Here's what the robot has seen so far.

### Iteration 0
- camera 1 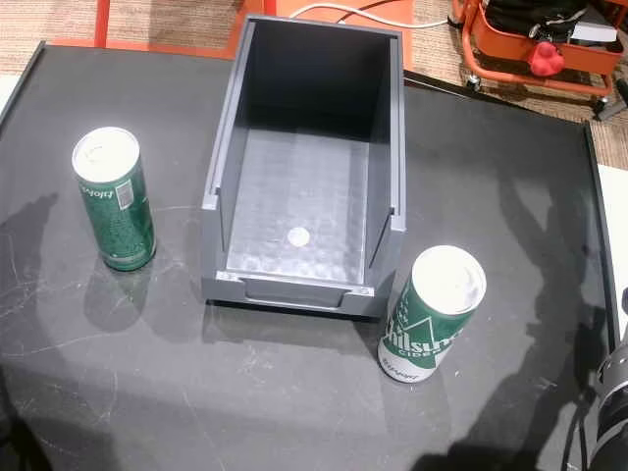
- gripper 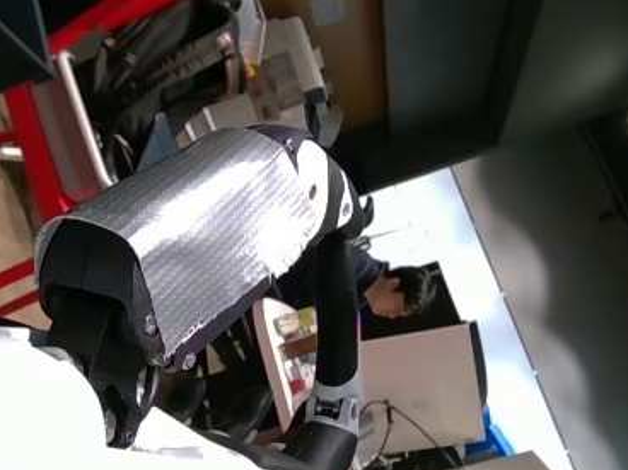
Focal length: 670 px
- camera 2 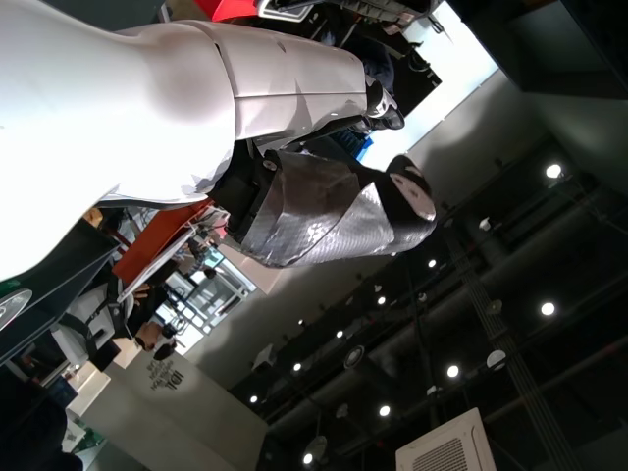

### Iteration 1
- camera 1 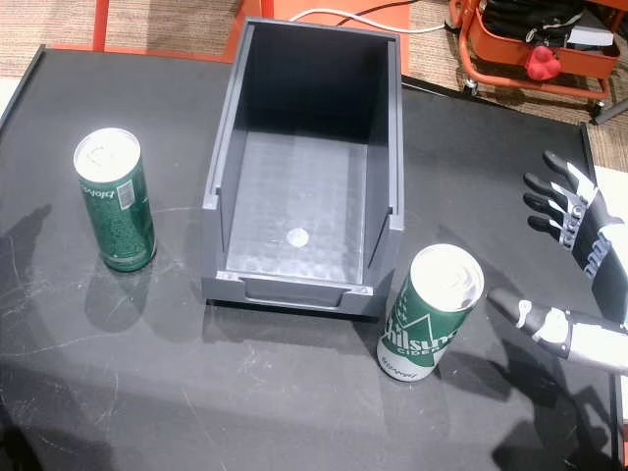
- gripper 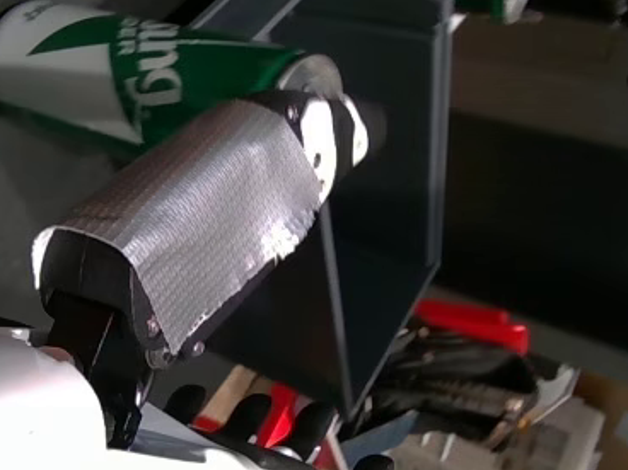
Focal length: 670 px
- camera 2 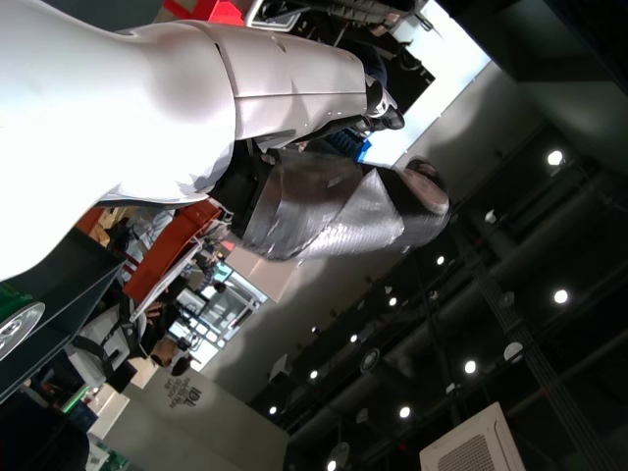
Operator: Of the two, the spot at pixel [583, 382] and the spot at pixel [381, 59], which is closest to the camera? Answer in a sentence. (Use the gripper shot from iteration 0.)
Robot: The spot at pixel [381, 59] is the nearer one.
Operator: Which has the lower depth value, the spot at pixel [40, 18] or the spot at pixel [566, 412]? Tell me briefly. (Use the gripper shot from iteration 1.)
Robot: Closer: the spot at pixel [40, 18]
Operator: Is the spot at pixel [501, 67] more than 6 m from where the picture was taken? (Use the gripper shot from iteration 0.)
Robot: no
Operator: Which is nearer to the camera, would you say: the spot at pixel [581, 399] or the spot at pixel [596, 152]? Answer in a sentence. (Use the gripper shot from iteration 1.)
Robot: It's the spot at pixel [596, 152].
